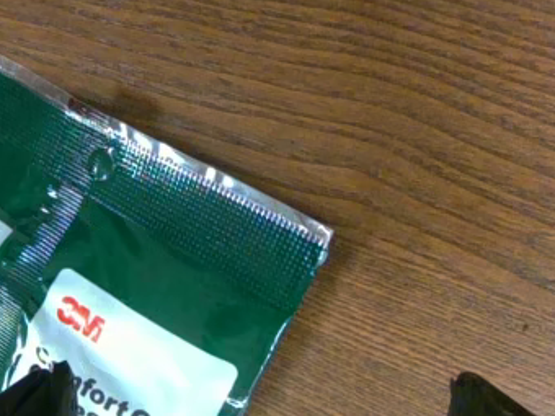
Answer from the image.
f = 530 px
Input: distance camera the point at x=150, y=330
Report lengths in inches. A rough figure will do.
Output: 6 inches.
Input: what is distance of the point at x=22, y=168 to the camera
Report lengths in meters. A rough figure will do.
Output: I'd say 0.16 meters.
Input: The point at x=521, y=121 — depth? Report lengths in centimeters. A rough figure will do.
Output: Approximately 13 centimeters.
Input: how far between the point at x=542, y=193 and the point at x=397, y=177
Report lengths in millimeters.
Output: Best guess: 34 millimeters.
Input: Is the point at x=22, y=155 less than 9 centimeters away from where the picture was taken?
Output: no
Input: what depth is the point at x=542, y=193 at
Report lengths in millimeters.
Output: Roughly 129 millimeters.
